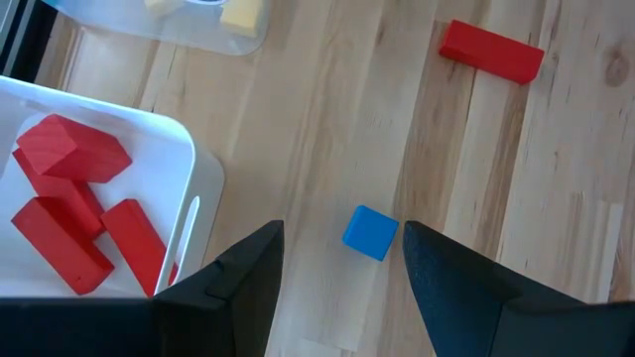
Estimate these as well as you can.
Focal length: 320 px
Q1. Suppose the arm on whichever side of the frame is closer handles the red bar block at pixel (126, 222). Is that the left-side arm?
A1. yes

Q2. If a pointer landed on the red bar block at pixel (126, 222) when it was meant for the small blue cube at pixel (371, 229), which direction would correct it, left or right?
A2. right

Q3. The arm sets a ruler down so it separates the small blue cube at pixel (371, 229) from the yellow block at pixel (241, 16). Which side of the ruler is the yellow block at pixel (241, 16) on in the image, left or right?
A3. left

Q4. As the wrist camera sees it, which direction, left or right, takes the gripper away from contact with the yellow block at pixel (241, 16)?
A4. right

